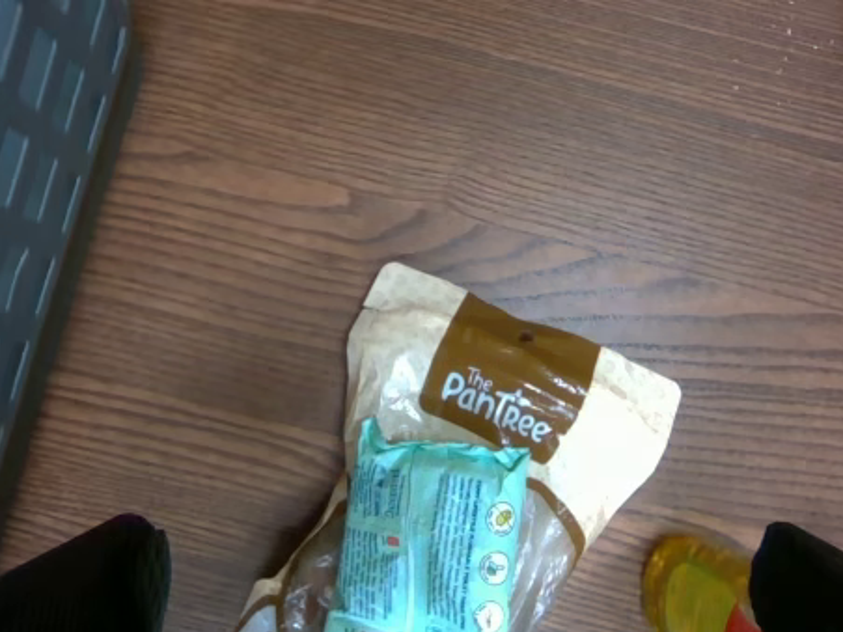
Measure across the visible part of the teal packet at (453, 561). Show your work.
Actual span ≈ 7.2 cm
Opposite edges: (342, 544), (517, 572)
Span in the image = √((517 − 342)² + (572 − 544)²) = 177 px
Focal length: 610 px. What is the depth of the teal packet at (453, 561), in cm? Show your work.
Depth = focal length × actual span / span in the image = 610 × 7.2 / 177 = 24.8 cm
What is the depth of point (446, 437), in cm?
27.2
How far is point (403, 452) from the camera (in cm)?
25.1
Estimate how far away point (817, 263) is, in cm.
32.1
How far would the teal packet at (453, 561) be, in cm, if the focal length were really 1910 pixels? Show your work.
Depth = focal length × actual span / span in the image = 1910 × 7.2 / 177 = 77.7 cm
